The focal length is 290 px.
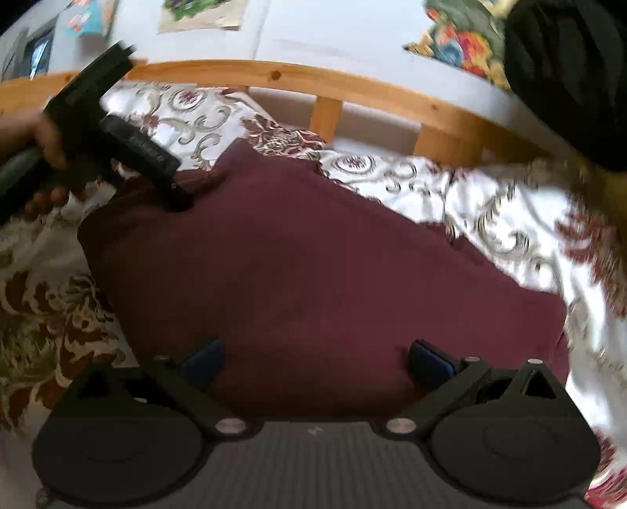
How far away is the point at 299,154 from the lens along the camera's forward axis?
0.420 metres

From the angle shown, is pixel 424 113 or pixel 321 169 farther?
pixel 424 113

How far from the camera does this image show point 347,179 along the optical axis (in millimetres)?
374

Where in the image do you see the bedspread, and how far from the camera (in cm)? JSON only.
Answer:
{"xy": [490, 219], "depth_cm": 29.9}

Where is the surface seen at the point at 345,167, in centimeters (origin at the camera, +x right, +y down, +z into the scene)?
(4.0, -14.9, 40.0)

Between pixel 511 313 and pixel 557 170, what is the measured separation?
0.286 meters

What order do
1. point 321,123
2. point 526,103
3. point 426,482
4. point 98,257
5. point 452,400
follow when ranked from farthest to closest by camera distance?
1. point 321,123
2. point 526,103
3. point 98,257
4. point 452,400
5. point 426,482

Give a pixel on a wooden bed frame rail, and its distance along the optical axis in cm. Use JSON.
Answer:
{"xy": [314, 84], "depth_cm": 43.7}

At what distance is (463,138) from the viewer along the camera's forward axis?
41.8cm

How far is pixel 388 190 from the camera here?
0.354 metres

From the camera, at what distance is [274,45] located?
0.465 meters

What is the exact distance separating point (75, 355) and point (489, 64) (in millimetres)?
718

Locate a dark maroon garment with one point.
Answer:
(297,274)

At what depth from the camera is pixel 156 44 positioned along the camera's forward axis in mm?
490

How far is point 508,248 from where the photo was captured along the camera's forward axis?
0.861 ft

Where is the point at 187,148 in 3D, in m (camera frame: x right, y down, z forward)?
(-0.206, -0.196, 0.403)

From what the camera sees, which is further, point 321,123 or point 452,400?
point 321,123

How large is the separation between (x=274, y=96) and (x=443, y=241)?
16.83 inches

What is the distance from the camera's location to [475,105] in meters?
0.432

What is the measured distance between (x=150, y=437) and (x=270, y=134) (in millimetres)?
494
